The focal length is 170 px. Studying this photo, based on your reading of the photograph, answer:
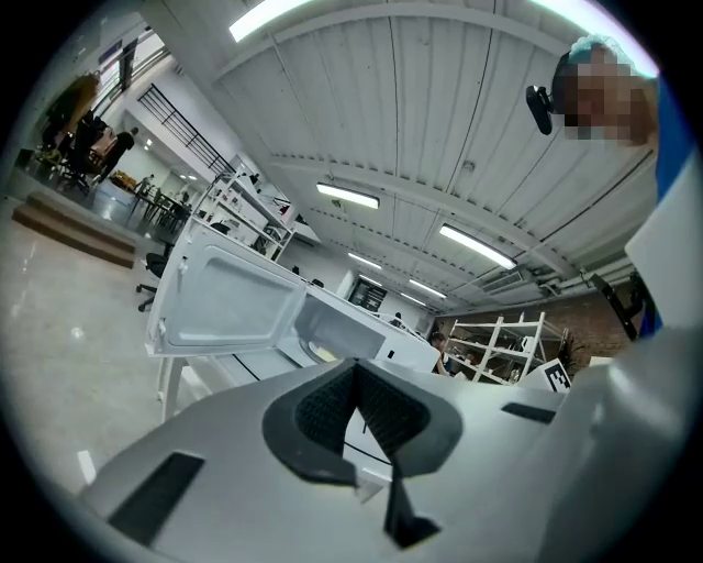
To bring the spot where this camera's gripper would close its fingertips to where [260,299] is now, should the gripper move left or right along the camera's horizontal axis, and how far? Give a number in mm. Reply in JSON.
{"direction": "left", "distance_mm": 218}

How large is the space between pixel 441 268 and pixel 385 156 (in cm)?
262.6

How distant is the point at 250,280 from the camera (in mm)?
308

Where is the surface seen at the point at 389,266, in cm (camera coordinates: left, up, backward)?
(-105.5, 38.0, -459.4)

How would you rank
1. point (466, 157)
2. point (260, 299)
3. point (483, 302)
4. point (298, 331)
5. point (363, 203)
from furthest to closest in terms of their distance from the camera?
point (483, 302), point (363, 203), point (466, 157), point (298, 331), point (260, 299)

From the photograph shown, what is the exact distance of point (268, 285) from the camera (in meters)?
0.36

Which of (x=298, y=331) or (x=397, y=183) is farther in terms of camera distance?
(x=397, y=183)

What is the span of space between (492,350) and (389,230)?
2926mm

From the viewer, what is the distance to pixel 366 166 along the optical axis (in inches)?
82.92

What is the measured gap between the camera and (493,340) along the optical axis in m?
2.13

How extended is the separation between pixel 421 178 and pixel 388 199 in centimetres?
73.9

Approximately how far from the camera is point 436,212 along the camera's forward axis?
2220 millimetres

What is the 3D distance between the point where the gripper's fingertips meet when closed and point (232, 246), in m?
0.27

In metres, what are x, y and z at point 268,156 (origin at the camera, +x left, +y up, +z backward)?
(1.616, 2.396, -2.574)

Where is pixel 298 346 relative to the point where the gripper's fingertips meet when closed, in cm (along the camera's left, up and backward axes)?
(17.3, -15.2, -36.6)

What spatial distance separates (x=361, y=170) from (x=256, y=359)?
8.442 feet

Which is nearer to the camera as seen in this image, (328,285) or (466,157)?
(466,157)

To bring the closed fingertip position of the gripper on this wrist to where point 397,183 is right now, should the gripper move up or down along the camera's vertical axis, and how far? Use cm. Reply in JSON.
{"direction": "up", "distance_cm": 136.3}

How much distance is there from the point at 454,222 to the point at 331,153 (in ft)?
6.95

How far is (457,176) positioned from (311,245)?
3978mm

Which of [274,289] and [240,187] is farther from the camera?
[240,187]

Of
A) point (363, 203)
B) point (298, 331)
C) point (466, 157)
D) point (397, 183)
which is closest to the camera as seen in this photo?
point (298, 331)

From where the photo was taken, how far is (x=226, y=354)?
314mm

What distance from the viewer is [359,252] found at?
15.546 feet

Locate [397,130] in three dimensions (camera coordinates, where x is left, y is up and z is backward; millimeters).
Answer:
(-481, 1601, -1378)

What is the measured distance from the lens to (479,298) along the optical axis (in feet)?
11.73

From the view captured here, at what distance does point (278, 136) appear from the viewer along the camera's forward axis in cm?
211.2
